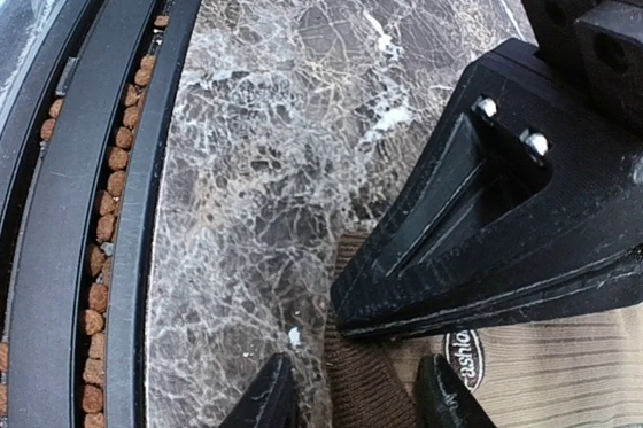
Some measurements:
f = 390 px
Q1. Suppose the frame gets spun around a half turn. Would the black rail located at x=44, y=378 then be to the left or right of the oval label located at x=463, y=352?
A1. right

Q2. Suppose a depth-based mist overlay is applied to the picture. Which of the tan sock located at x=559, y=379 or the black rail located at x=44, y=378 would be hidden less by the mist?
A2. the black rail

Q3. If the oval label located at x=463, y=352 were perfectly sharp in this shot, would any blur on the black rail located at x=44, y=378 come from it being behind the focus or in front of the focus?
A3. in front of the focus

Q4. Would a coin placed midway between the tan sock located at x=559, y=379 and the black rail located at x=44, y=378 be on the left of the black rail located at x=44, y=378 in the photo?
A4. no

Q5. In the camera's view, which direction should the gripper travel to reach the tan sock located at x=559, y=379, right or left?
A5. right

